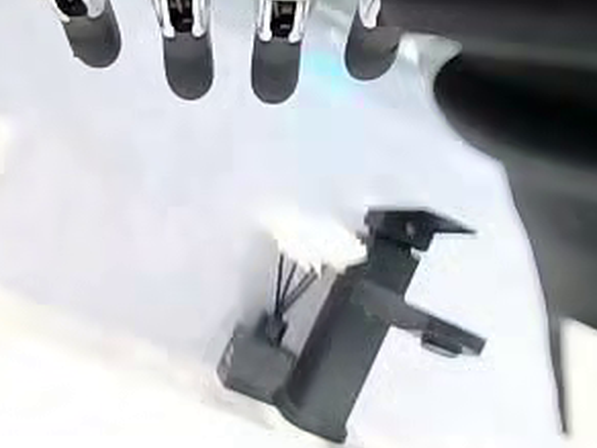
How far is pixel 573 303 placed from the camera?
9.0 cm

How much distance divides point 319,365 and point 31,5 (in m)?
0.339

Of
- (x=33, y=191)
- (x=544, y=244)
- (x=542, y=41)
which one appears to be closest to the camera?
(x=542, y=41)

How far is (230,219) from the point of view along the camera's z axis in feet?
1.670

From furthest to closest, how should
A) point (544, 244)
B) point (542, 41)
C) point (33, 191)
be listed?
point (33, 191) → point (544, 244) → point (542, 41)

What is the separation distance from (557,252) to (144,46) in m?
0.438

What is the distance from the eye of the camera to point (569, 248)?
0.084 m

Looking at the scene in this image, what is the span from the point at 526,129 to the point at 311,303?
1.484 ft

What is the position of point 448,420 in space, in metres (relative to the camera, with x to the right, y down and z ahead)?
(0.132, 0.174, 0.594)

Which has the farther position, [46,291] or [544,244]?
[46,291]

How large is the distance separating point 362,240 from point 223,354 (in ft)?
0.467

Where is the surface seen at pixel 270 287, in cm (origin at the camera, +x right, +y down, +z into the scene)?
(-2.4, 5.2, 52.5)

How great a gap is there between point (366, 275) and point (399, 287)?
26mm

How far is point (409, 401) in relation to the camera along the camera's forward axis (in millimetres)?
581

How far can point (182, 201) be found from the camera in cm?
49.5

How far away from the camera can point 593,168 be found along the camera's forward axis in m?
0.070

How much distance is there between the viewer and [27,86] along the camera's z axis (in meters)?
0.448

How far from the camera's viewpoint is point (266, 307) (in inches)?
20.18

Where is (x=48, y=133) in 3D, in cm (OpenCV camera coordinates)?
(-18.7, -6.7, 45.6)

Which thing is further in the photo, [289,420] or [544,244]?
[289,420]

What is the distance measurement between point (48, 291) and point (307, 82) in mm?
261

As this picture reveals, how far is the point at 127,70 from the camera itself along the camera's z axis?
47.0 centimetres
